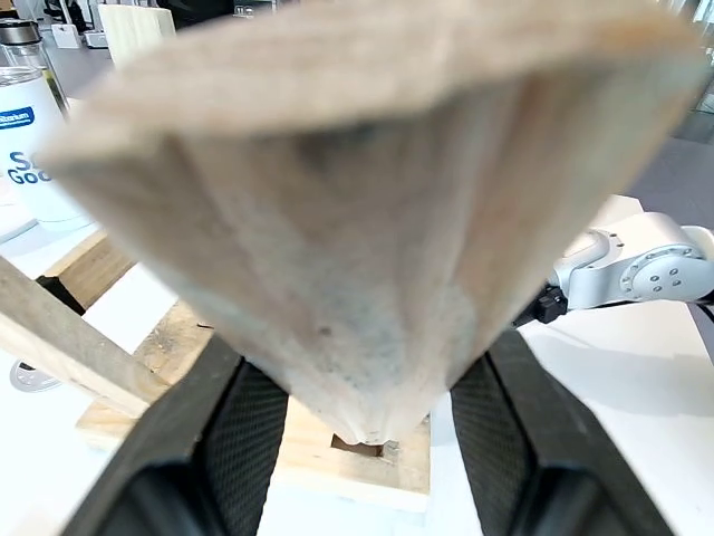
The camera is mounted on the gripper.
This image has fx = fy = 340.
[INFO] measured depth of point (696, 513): 22.8 centimetres.
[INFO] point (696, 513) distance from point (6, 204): 82.7 centimetres.
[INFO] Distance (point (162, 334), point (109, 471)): 26.8 centimetres.
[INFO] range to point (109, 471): 5.1 centimetres.
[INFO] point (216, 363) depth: 6.6 centimetres.
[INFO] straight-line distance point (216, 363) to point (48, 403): 30.2 centimetres.
